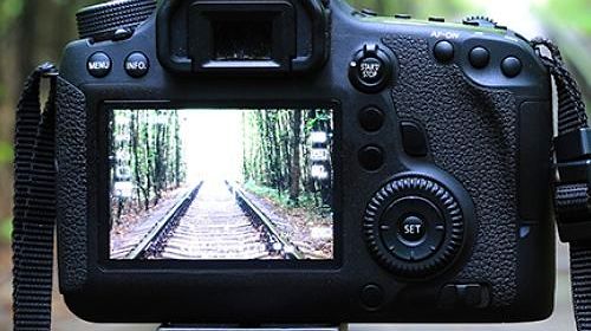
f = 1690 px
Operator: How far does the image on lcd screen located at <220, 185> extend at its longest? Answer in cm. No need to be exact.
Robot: It comes to about 6 centimeters.
